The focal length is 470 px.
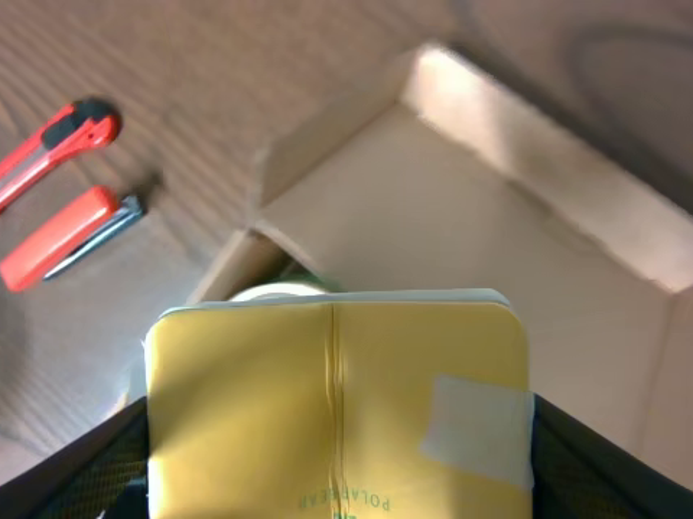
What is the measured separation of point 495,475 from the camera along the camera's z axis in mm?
77

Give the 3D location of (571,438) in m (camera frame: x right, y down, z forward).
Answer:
(0.034, 0.027, 0.070)

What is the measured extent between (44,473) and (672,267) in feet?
0.94

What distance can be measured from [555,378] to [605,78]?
0.605 feet

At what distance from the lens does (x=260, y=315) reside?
0.08 metres

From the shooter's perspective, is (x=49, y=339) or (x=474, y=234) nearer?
(x=474, y=234)

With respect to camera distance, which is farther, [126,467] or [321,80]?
[321,80]

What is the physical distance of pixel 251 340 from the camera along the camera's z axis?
8.1 centimetres

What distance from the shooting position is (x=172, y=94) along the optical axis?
0.32 m

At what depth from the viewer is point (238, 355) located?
0.263 feet

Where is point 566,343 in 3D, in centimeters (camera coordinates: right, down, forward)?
(10.5, 4.0, 22.2)

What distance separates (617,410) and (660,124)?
171 mm

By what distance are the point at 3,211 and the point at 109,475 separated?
35.9cm

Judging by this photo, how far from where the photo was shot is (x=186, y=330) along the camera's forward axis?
8.1 centimetres

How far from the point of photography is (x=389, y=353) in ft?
0.26

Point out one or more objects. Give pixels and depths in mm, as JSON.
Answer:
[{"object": "yellow notepad", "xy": [335, 411], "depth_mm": 79}]

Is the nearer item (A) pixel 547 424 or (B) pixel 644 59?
(A) pixel 547 424

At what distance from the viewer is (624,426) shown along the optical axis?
20.7cm
